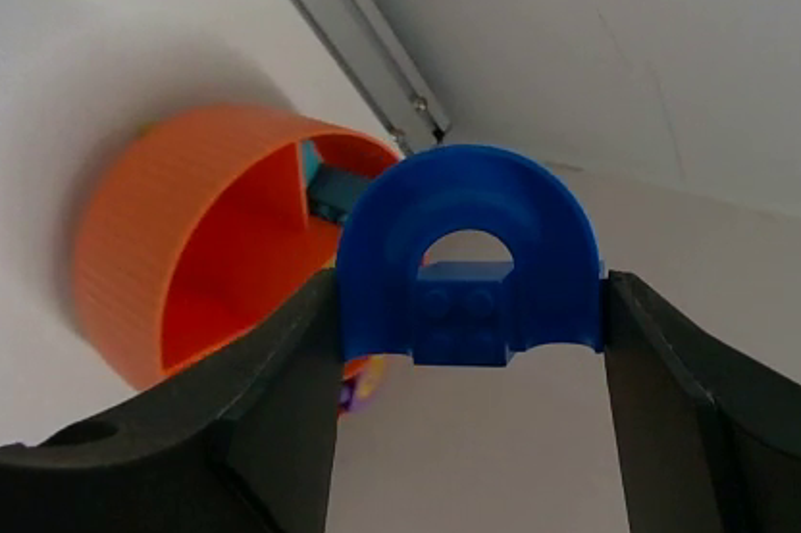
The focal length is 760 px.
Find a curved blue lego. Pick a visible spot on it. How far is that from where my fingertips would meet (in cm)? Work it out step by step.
Where the fingertips would meet: pixel (475, 279), depth ~ 14.9 cm
Curved blue lego: pixel (443, 312), depth ~ 12.8 cm
Ahead = object depth - fingertip depth = 12.8 - 14.9 = -2.1 cm
Right of the fingertips ~ -0.5 cm
Down from the fingertips ~ 0.3 cm
Distance = sqrt(ahead**2 + right**2 + down**2) = sqrt((-2.1)**2 + (-0.5)**2 + 0.3**2) = 2.2 cm
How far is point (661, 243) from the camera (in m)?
0.478
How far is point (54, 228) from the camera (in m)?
0.332
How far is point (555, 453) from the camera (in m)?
0.424
